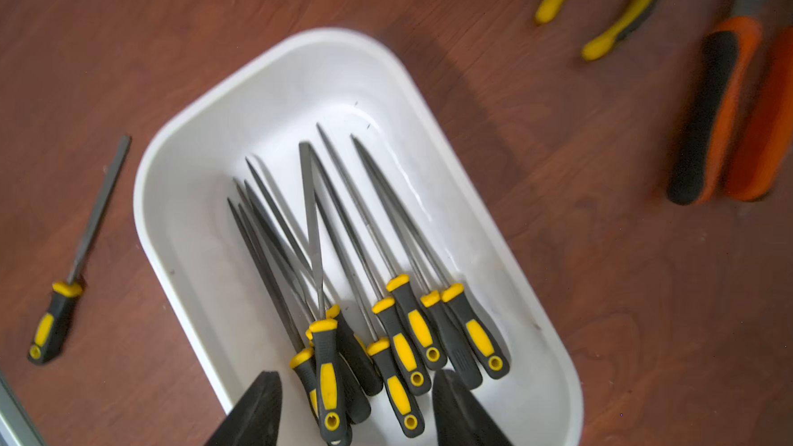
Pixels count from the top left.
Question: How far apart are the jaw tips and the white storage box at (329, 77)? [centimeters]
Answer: 16.1

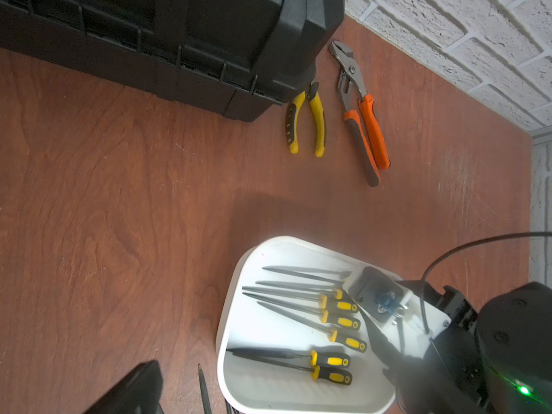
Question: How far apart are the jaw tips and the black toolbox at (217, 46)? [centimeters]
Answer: 20.4

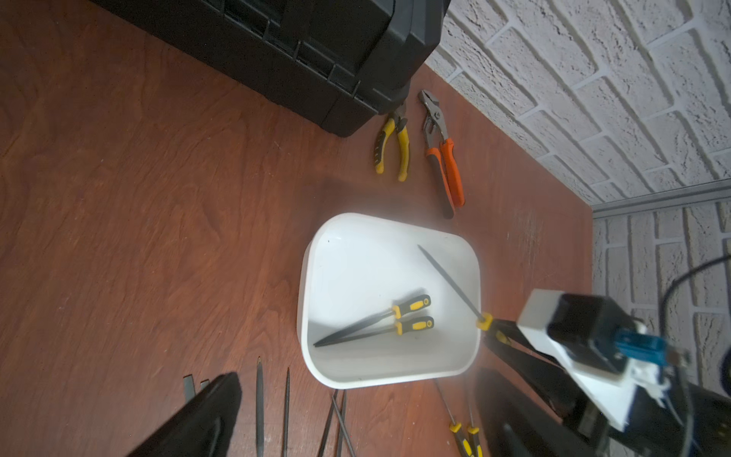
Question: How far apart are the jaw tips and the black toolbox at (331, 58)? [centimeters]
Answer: 23.8

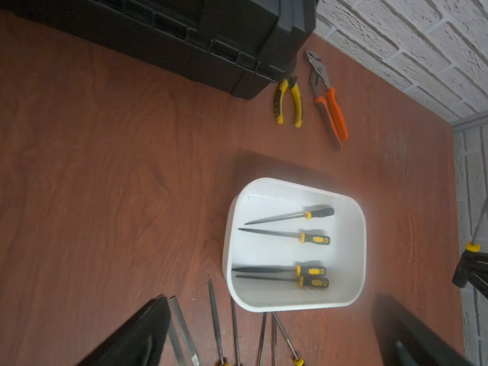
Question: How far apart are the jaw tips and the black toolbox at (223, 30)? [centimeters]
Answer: 25.9

